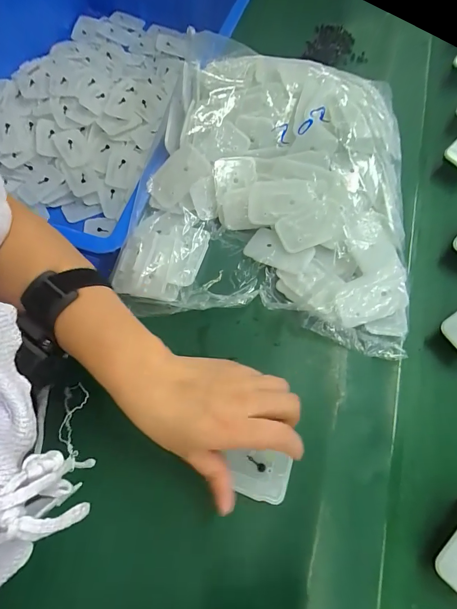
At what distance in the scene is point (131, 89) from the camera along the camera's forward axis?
1.825 ft

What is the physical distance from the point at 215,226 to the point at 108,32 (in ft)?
1.80

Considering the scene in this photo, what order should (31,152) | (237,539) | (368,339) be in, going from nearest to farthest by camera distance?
(237,539) → (368,339) → (31,152)

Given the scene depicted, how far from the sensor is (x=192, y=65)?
13.87 inches

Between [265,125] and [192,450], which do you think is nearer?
[192,450]

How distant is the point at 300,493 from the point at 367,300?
6.89 inches

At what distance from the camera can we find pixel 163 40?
0.61 m

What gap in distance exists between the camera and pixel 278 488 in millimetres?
273

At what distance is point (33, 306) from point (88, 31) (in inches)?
25.38

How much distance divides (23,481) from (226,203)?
0.28m

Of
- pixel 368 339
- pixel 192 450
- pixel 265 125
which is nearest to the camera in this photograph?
pixel 192 450

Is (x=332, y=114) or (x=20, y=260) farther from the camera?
(x=332, y=114)

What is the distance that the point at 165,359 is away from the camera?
0.825 ft

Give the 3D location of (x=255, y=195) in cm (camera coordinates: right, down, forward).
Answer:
(2.7, -11.0, 34.3)

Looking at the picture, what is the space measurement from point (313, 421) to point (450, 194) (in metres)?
0.31

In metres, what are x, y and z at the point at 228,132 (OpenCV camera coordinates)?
(0.000, -0.176, 0.349)

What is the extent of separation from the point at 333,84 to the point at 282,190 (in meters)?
0.12

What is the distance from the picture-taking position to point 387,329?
0.31m

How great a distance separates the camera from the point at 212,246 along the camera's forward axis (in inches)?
13.94

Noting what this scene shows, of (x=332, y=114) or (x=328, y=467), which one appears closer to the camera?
(x=328, y=467)

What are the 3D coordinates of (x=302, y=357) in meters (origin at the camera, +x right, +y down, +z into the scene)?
(0.068, 0.050, 0.317)

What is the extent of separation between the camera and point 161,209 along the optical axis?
370 millimetres

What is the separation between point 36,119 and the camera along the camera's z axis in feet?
1.70
